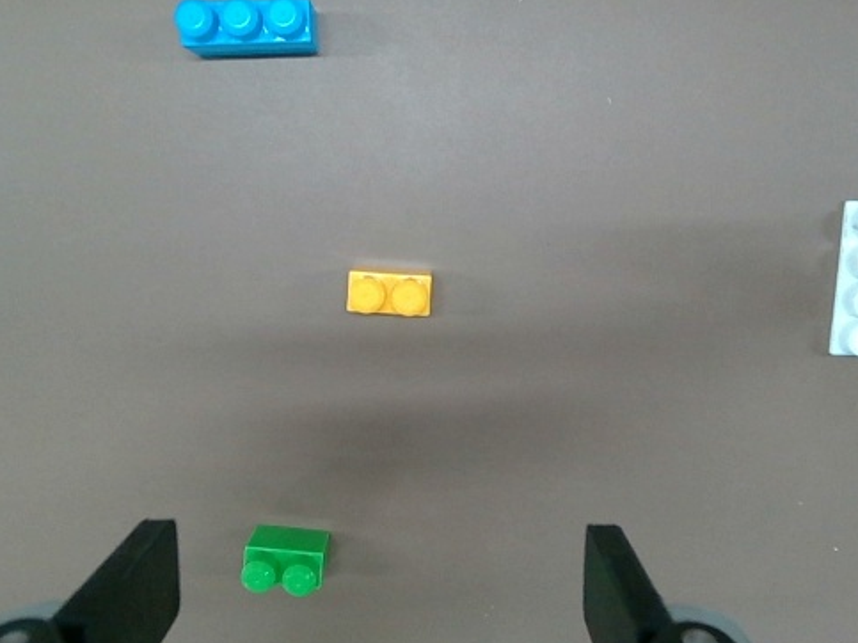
measured fingertip distance to the yellow block at (400, 295): 35.7 cm
lateral correction for the green brick at (283, 555): left
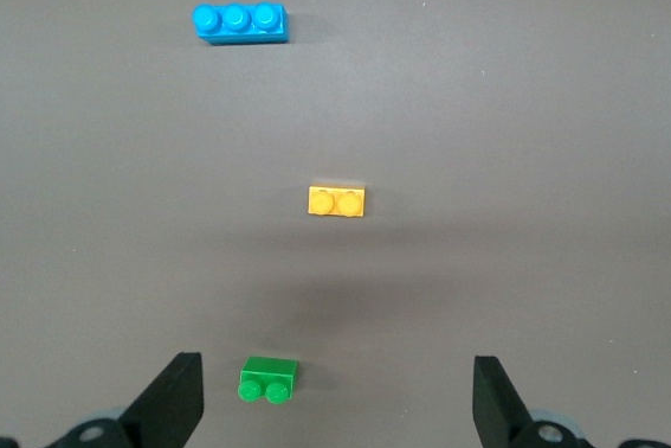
measured fingertip distance to the yellow block at (327, 200): 35.8 cm
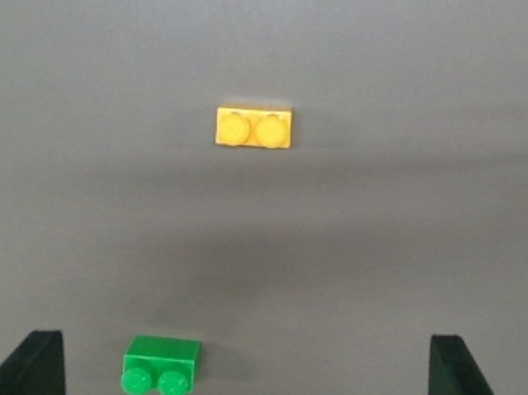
measured fingertip distance to the yellow block at (264, 129): 35.7 cm
